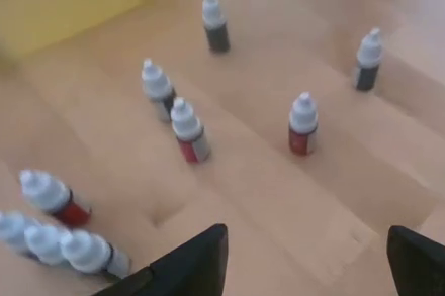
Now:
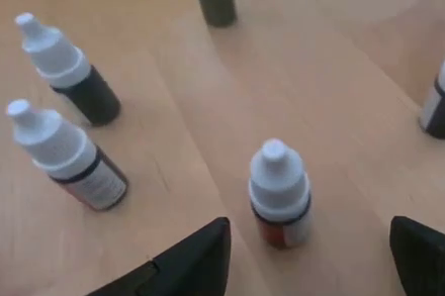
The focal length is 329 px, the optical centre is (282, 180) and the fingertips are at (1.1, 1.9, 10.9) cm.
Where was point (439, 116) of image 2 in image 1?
[361, 79]
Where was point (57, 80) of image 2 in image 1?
[160, 94]
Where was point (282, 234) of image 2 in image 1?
[303, 142]
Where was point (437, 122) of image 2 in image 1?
[361, 82]
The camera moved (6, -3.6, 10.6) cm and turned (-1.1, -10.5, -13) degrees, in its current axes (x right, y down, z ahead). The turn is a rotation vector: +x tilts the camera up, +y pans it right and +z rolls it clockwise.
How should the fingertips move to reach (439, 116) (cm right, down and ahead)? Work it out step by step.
Match in image 1: (361, 79)
Lens distortion: small
Corrected for the turn = (361, 79) rotated by (1.1, 10.5, 13) degrees = (452, 94)
Disparity in y = 94 - 116 = -22 px
Pixels from centre = 94 - 180 = -86 px
Depth = (focal length × move down - pixels from centre × move ahead) / disparity = (329 × (-3.6) - (-86) × 10.6) / (-22) = (-1184.4 - (-911.6)) / (-22) = -272.8 / (-22) = 12.4 cm
Right of the camera = (x - centre x) × depth / focal length = (439 - 282) × 12.4 / 329 = 5.9 cm
Down from the camera = (y - centre y) × depth / focal length = (116 - 180) × 12.4 / 329 = -2.4 cm
Offset = (right, down, depth) - fingertips = (5.9, -2.4, 12.4) - (1.1, 1.9, 10.9) = (4.8, -4.3, 1.5) cm
Is that point where the fingertips would close? no
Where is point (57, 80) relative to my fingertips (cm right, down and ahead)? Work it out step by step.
Match in image 1: (160, 94)
Lens distortion: small
Corrected for the turn = (160, 94) rotated by (1.1, 10.5, 13) degrees = (246, 73)
Disparity in x = 246 - 57 = 189 px
Pixels from centre = 246 - 282 = -36 px
Depth = (focal length × move right - pixels from centre × move ahead) / disparity = (329 × 6 - (-36) × 10.6) / 189 = (1974 - (-381.6)) / 189 = 2355.6 / 189 = 12.5 cm
Right of the camera = (x - centre x) × depth / focal length = (57 - 282) × 12.5 / 329 = -8.5 cm
Down from the camera = (y - centre y) × depth / focal length = (80 - 180) × 12.5 / 329 = -3.8 cm
Offset = (right, down, depth) - fingertips = (-8.5, -3.8, 12.5) - (1.1, 1.9, 10.9) = (-9.6, -5.7, 1.6) cm
Is that point where the fingertips would close? no
